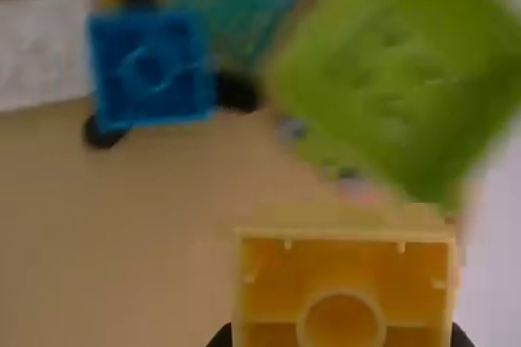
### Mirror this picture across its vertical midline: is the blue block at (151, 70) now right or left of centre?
Right.

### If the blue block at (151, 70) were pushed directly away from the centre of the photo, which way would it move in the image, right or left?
Left.

